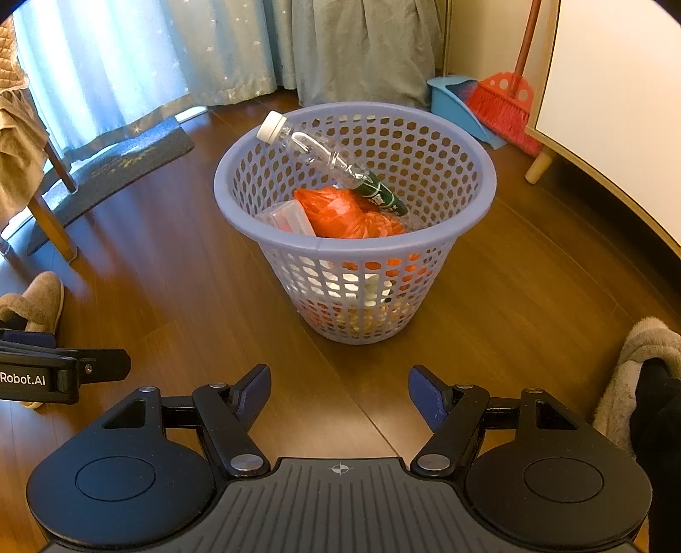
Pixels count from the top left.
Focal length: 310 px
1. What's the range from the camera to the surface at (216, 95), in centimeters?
about 80.9 cm
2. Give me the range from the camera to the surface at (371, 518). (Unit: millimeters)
about 45 mm
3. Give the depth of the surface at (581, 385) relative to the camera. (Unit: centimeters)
about 32.2 cm
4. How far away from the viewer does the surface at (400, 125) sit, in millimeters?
about 307 mm
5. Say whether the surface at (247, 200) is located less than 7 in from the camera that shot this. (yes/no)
no
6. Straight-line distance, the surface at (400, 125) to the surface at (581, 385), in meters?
about 0.378 m
